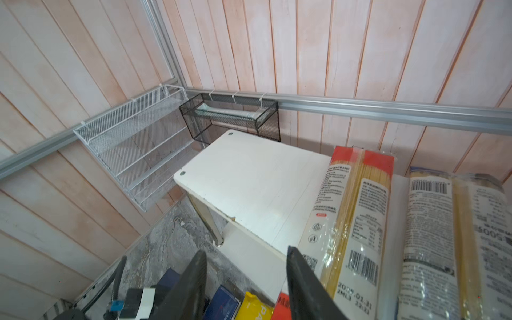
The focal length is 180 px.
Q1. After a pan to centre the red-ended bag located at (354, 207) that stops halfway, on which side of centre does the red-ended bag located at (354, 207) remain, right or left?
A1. right

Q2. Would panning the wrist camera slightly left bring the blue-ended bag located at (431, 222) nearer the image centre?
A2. no

